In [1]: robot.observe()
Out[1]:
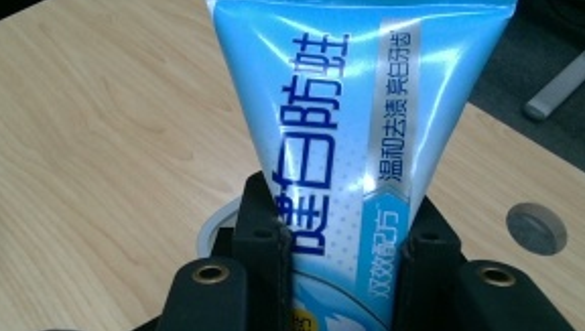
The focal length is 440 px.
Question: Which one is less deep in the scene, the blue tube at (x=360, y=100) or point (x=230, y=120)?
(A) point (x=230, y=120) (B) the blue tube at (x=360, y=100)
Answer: (B) the blue tube at (x=360, y=100)

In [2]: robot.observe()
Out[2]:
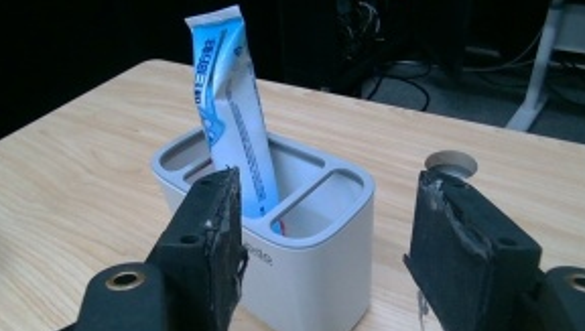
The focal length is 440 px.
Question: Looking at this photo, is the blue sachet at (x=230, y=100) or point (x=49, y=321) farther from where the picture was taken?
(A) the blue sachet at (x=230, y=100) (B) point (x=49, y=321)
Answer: (B) point (x=49, y=321)

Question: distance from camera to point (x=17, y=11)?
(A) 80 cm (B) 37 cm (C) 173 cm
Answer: (A) 80 cm

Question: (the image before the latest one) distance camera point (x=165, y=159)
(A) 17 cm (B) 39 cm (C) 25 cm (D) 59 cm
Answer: (B) 39 cm

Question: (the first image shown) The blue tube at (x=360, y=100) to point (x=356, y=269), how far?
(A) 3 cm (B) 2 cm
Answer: (A) 3 cm

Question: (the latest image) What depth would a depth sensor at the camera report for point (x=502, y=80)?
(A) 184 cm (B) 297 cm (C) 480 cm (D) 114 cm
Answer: (A) 184 cm

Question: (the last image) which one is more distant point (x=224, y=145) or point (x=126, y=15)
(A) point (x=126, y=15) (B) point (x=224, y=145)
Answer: (A) point (x=126, y=15)

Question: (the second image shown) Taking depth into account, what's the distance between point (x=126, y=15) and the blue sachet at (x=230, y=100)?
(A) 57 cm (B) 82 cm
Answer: (B) 82 cm

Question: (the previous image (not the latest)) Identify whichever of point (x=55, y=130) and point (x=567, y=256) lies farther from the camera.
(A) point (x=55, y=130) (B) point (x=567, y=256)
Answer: (A) point (x=55, y=130)

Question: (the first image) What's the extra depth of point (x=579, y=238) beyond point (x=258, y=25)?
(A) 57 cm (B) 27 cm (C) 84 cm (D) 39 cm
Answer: (B) 27 cm

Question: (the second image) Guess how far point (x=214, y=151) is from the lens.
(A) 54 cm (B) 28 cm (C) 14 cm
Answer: (B) 28 cm

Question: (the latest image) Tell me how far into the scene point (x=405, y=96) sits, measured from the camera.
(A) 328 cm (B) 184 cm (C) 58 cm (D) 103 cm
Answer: (B) 184 cm

